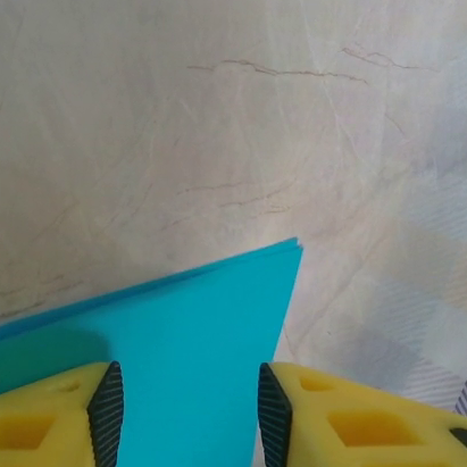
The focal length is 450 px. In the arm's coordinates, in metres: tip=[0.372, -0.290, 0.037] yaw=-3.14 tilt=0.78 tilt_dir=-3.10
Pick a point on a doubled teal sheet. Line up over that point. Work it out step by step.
Doubled teal sheet: pixel (190, 334)
Where the gripper would land: (144, 351)
Gap right in the image: about 0.014 m
Gap up in the image: about -0.003 m
Image right, in the arm's axes = (cos(yaw), sin(yaw)) = (cos(-3.14), sin(-3.14)) = (-1.000, -0.002)
Image up, in the arm's axes = (-sin(yaw), cos(yaw)) = (0.002, -1.000)
Move = gap right * image right + gap up * image up = 0.014 * (-1.000, -0.002) + (-0.003) * (0.002, -1.000) = (-0.014, 0.003) m
Target = tip + move = (0.372, -0.290) + (-0.014, 0.003) = (0.358, -0.287) m
Length of the move = sqrt((-0.014)^2 + 0.003^2) = 0.014 m
Lined up before the move (within 0.02 m)? 0.014 < 0.02, so yes
